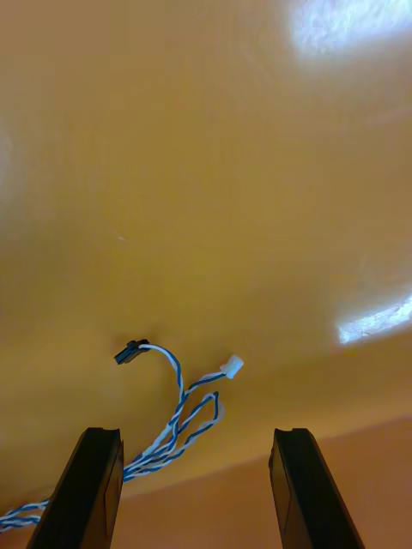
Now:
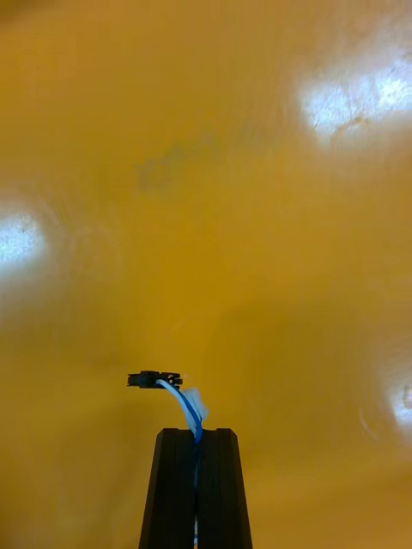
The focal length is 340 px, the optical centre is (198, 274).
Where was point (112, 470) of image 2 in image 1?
[32, 336]
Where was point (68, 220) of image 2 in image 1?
out of view
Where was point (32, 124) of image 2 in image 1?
out of view
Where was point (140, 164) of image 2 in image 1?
out of view
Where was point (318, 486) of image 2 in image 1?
[262, 357]
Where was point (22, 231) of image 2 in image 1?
out of view
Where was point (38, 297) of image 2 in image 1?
out of view
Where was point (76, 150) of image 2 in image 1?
out of view
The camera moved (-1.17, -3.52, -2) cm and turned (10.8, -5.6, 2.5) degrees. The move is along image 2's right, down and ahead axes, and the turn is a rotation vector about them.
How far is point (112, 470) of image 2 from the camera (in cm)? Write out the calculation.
Same point in image 1: (32, 336)
Lens distortion: small
Without the rotation = (32, 336) rotated by (-10.8, 5.6, -2.5) degrees = (68, 408)
Disparity in y = 408 - 470 = -62 px
Pixels from centre = 408 - 274 = 134 px
Depth = (focal length * move down - pixels from centre * move ahead) / disparity = (340 * (-3.52) - 134 * (-2)) / (-62) = (-1196.8 - (-268)) / (-62) = -928.8 / (-62) = 15.0 cm
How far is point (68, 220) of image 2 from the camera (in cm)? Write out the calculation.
Same point in image 1: out of view, so can't triangulate
Depth: about 12.6 cm
